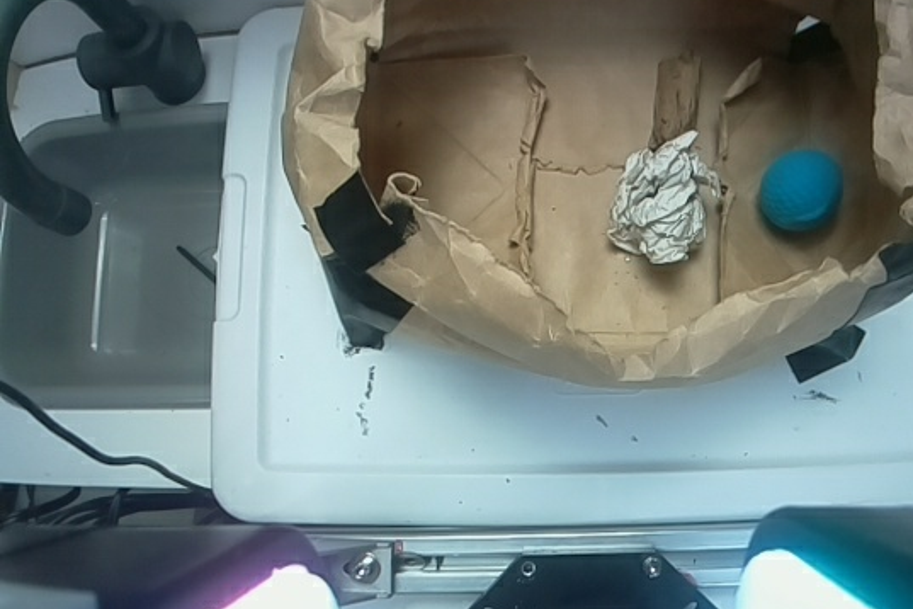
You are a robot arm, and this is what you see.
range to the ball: 26.8 cm.
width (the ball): 4.0 cm.
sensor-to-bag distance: 17.9 cm.
